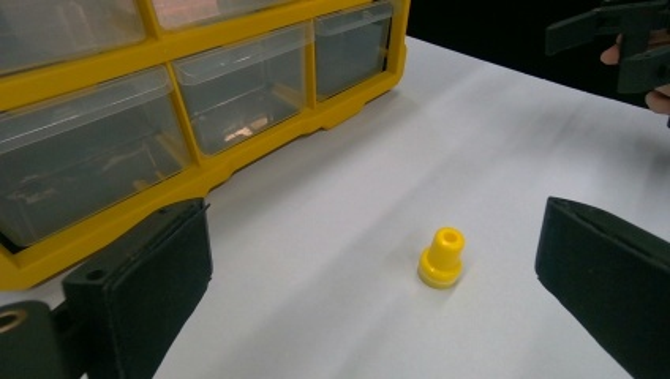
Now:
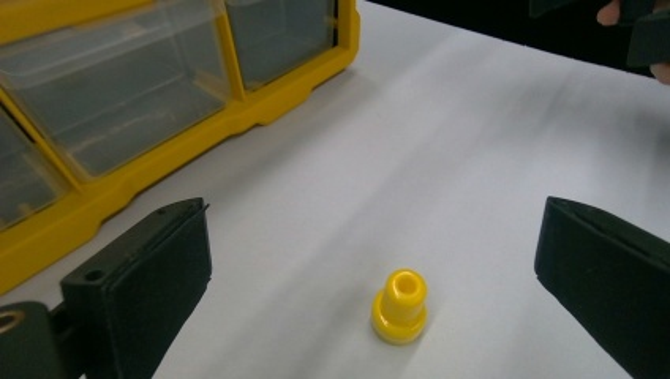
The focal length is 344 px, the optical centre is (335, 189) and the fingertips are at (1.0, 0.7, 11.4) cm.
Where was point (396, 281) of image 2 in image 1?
[442, 234]
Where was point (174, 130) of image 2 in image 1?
[263, 126]
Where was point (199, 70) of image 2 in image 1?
[278, 83]
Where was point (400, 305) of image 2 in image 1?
[445, 251]
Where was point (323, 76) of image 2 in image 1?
[374, 94]
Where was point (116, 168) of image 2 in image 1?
[222, 150]
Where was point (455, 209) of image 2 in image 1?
[482, 200]
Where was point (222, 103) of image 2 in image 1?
[297, 109]
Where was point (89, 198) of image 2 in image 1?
[204, 170]
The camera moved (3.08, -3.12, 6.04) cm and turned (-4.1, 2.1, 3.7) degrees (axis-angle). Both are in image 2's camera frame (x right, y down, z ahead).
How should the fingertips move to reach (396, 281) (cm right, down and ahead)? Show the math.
Match in image 1: (442, 234)
Lens distortion: small
Without the rotation = (442, 234) rotated by (4.1, -2.1, -3.7) degrees = (430, 202)
Disparity in y = 202 - 281 = -79 px
Pixels from centre = 202 - 189 = 13 px
Depth = (focal length * move down - pixels from centre * move ahead) / disparity = (344 * (-3.12) - 13 * 6.04) / (-79) = (-1073.28 - 78.52) / (-79) = -1151.8 / (-79) = 14.6 cm
Right of the camera = (x - centre x) * depth / focal length = (396 - 335) * 14.6 / 344 = 2.6 cm
Down from the camera = (y - centre y) * depth / focal length = (281 - 189) * 14.6 / 344 = 3.9 cm
Offset = (right, down, depth) - fingertips = (2.6, 3.9, 14.6) - (1.0, 0.7, 11.4) = (1.6, 3.2, 3.2) cm
Would the fingertips close on that exact spot? no
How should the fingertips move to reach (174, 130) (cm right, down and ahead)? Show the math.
Match in image 1: (263, 126)
Lens distortion: small
Without the rotation = (263, 126) rotated by (4.1, -2.1, -3.7) degrees = (244, 105)
Disparity in x = 244 - 174 = 70 px
Pixels from centre = 244 - 335 = -91 px
Depth = (focal length * move right - pixels from centre * move ahead) / disparity = (344 * 3.08 - (-91) * 6.04) / 70 = (1059.52 - (-549.64)) / 70 = 1609.16 / 70 = 23.0 cm
Right of the camera = (x - centre x) * depth / focal length = (174 - 335) * 23.0 / 344 = -10.8 cm
Down from the camera = (y - centre y) * depth / focal length = (130 - 189) * 23.0 / 344 = -3.9 cm
Offset = (right, down, depth) - fingertips = (-10.8, -3.9, 23.0) - (1.0, 0.7, 11.4) = (-11.8, -4.6, 11.6) cm
Would the fingertips close on that exact spot? no
